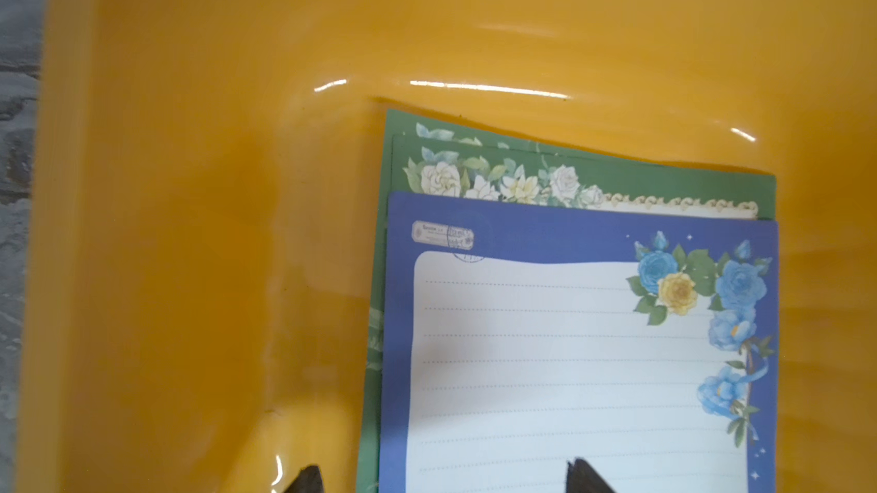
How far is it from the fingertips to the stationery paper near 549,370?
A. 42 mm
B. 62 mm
B

